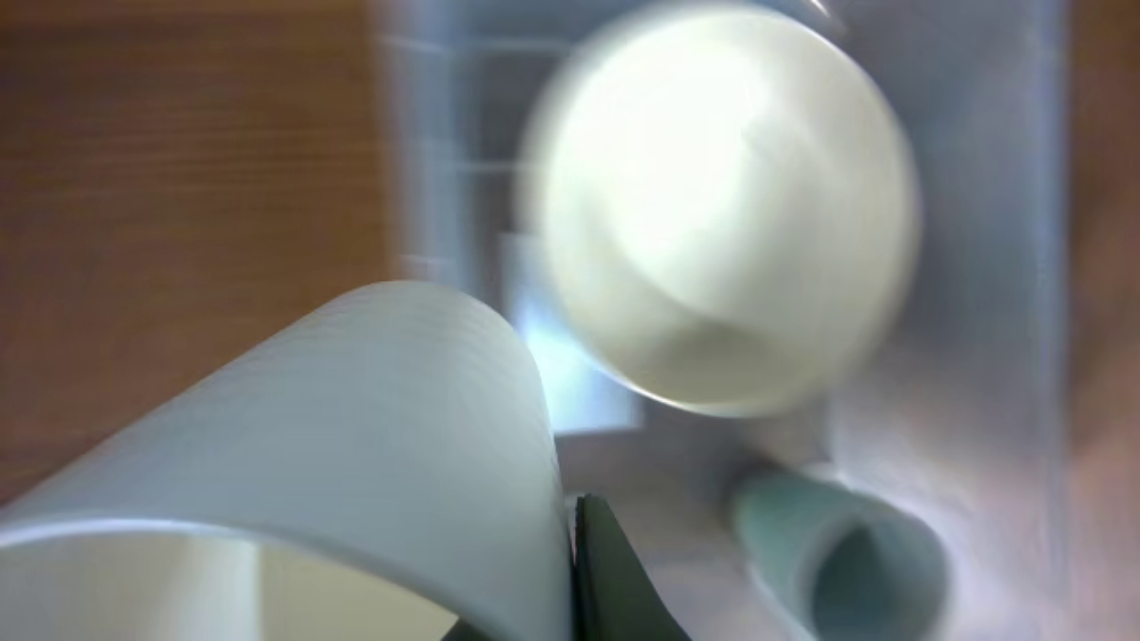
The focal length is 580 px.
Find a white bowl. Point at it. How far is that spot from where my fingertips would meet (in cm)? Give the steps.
Where the fingertips would meet: pixel (565, 527), depth ≈ 9.5 cm
White bowl: pixel (718, 193), depth ≈ 34.2 cm
Forward = object depth - fingertip depth = 34.2 - 9.5 = 24.7 cm
Right of the fingertips ≈ 8.8 cm
Down from the fingertips ≈ -11.0 cm
Distance = √(forward² + right² + down²) = √(24.7² + 8.8² + (-11.0)²) = 28.4 cm
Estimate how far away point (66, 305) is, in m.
0.326
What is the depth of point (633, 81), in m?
0.300
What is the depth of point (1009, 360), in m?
0.406
